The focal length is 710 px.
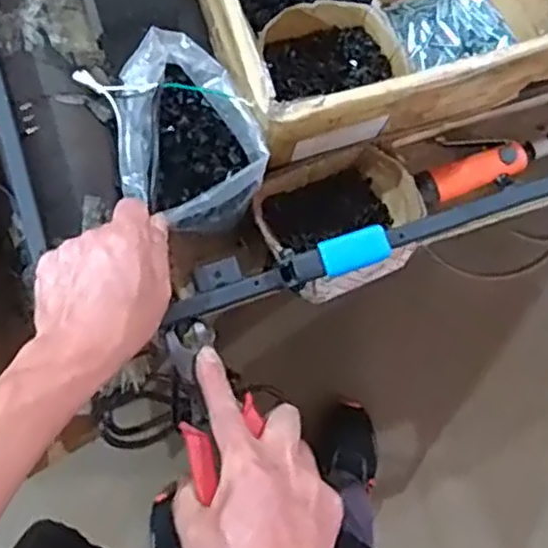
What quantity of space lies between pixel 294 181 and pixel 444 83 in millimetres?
208

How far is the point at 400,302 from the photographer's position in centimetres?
145.1

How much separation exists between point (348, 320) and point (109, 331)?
0.96 meters

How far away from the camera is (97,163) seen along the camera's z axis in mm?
638

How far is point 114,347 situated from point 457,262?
1.05m

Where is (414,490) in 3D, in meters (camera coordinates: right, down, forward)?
(0.263, 0.396, 1.469)

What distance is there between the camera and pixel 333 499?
0.55m

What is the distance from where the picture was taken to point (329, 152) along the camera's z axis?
775mm

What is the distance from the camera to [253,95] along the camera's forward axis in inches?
25.27

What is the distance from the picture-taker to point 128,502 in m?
1.21

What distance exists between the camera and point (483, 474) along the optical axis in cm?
147.2

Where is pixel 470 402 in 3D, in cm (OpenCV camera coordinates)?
(38.0, 23.7, 148.1)

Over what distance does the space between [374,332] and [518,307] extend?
309 mm

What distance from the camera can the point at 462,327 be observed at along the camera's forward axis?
1473 millimetres

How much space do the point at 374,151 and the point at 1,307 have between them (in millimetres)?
422

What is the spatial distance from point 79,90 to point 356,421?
99.2 cm

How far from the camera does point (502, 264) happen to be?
1.48m

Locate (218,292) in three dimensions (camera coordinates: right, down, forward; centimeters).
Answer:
(-4.5, 1.1, 58.1)
